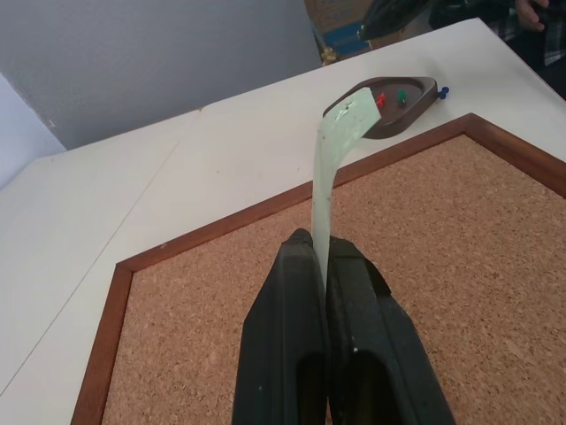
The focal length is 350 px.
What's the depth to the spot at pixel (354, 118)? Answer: Its depth is about 0.089 m.
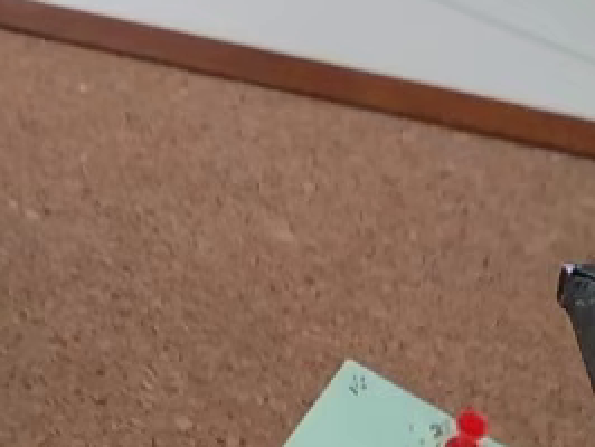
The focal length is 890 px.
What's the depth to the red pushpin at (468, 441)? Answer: Its depth is about 0.188 m.
